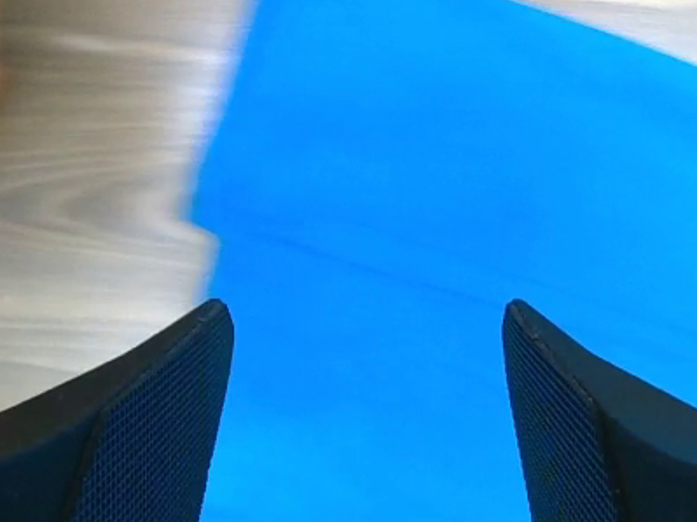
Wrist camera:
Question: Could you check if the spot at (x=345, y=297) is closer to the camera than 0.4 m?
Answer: yep

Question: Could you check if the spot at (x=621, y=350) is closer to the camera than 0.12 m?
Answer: nope

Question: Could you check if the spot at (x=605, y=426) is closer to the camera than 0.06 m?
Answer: nope

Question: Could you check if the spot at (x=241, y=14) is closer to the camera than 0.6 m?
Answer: yep

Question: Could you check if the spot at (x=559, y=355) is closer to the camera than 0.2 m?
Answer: yep

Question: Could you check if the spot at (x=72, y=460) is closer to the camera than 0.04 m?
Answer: nope

